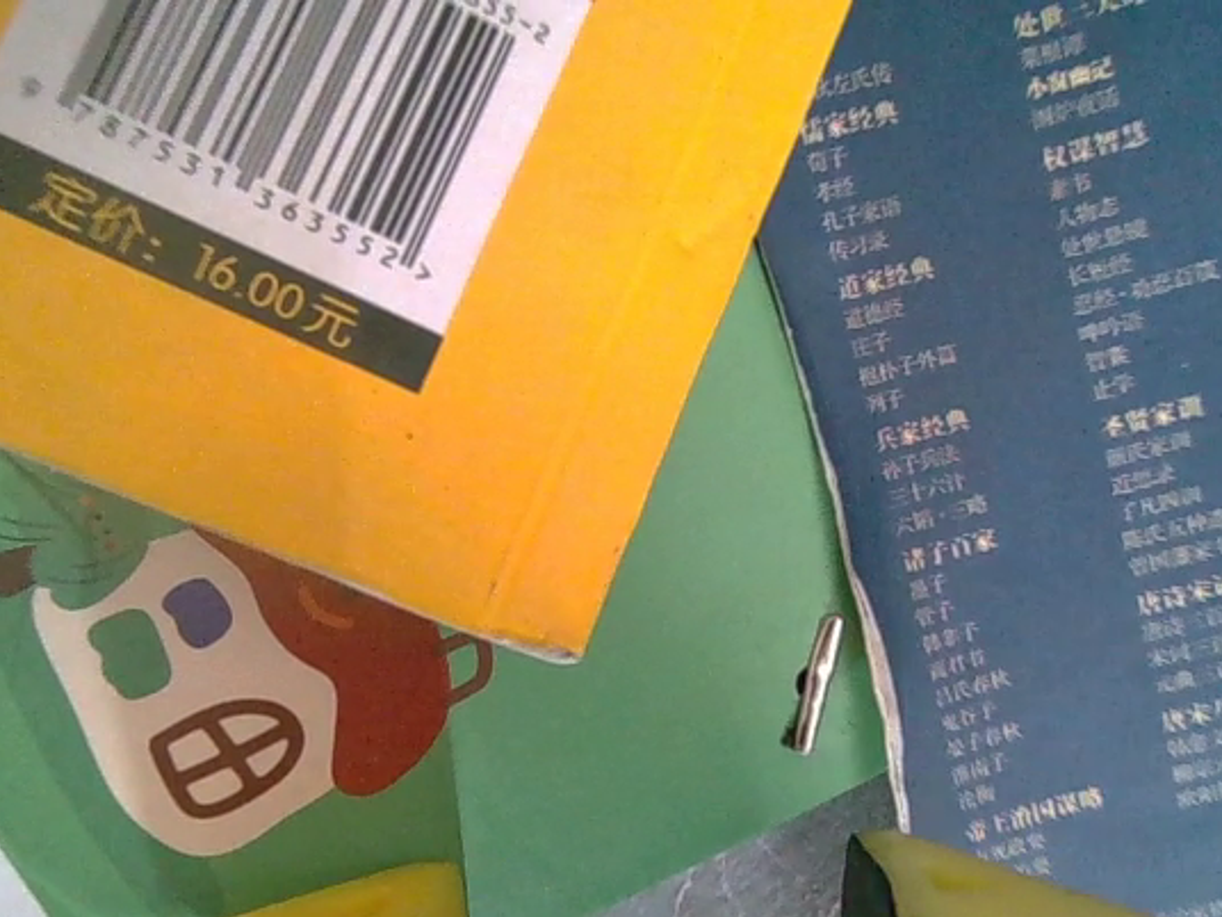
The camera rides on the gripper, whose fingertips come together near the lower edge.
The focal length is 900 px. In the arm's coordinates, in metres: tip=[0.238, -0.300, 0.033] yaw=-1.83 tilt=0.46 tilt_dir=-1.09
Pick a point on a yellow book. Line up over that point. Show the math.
Yellow book: pixel (356, 283)
Going straight down, the gripper lands at: (627, 847)
Offset right in the image ~ -0.027 m
Offset up in the image ~ 0.057 m
Image right, in the arm's axes = (cos(yaw), sin(yaw)) = (cos(-1.83), sin(-1.83)) = (-0.256, -0.967)
Image up, in the arm's axes = (-sin(yaw), cos(yaw)) = (0.967, -0.256)
Move = offset right * image right + offset up * image up = -0.027 * (-0.256, -0.967) + 0.057 * (0.967, -0.256) = (0.062, 0.012) m
Target = tip + move = (0.238, -0.300) + (0.062, 0.012) = (0.300, -0.288) m
Distance to move = sqrt(0.062**2 + 0.012**2) = 0.063 m
Lined up already (within 0.02 m)? 0.063 >= 0.02, so no
